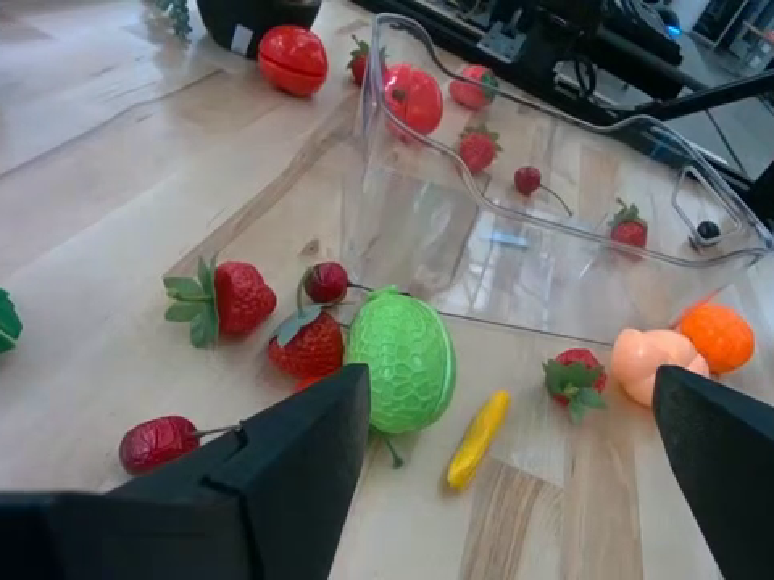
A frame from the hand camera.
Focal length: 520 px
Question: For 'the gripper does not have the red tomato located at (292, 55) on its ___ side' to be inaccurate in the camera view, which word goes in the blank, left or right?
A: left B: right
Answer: A: left

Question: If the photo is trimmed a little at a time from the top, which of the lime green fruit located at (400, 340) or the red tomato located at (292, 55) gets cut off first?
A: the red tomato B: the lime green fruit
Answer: A: the red tomato

